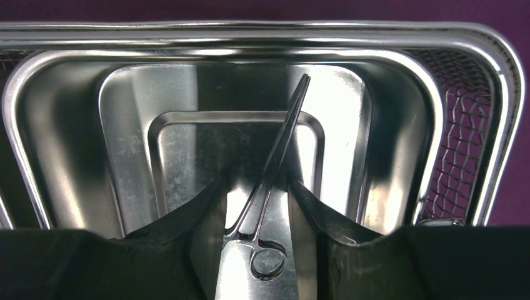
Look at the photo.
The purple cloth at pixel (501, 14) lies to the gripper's right.
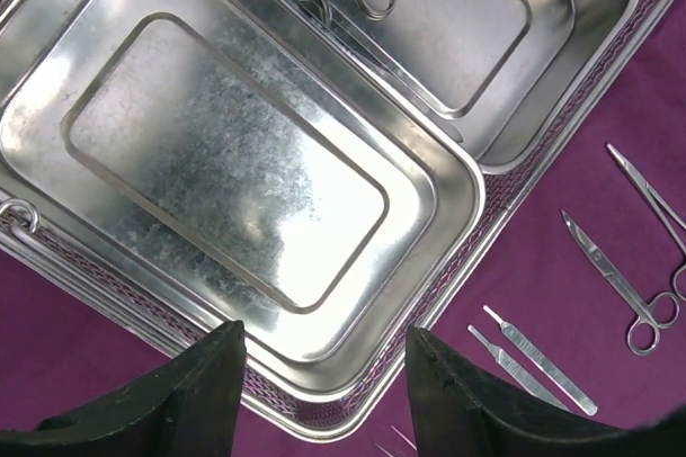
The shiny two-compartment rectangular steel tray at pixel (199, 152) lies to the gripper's left.
